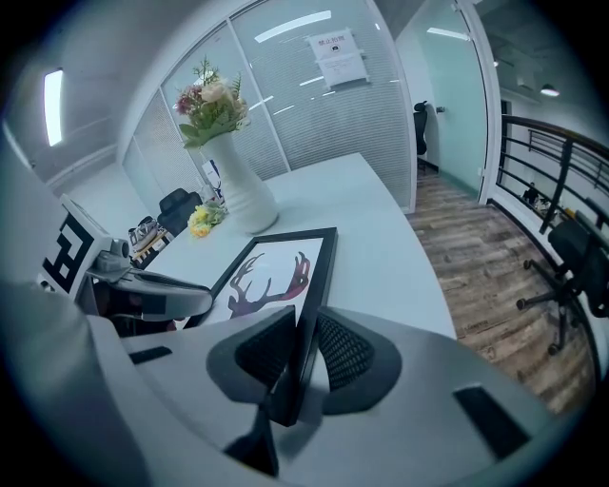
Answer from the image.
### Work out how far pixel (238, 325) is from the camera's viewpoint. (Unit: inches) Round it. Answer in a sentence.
In this image, the depth of pixel (238, 325) is roughly 3 inches.

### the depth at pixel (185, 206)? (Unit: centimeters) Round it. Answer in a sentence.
The depth of pixel (185, 206) is 129 centimeters.

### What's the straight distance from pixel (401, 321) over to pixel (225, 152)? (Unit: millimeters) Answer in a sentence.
The vector from pixel (401, 321) to pixel (225, 152) has a length of 338 millimeters.

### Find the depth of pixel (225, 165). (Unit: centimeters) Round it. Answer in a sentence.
Measured from the camera, pixel (225, 165) is 23 centimeters away.

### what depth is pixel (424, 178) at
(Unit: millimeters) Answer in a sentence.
The z-distance from the camera to pixel (424, 178) is 1830 millimeters.

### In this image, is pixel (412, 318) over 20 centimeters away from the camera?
No.

